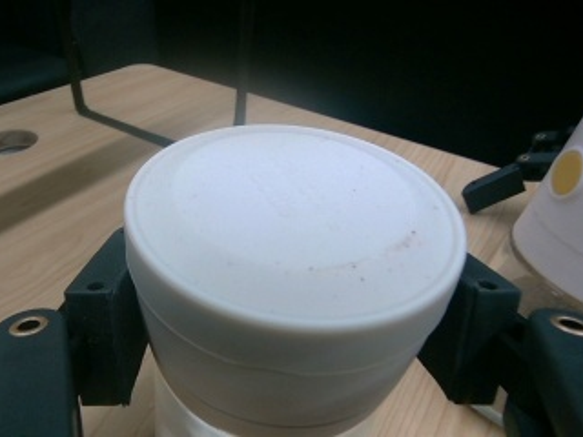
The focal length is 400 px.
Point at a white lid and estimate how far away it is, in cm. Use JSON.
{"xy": [297, 232], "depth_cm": 6.9}
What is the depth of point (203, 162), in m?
0.084
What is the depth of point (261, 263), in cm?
6.3
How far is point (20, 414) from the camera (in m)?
0.050
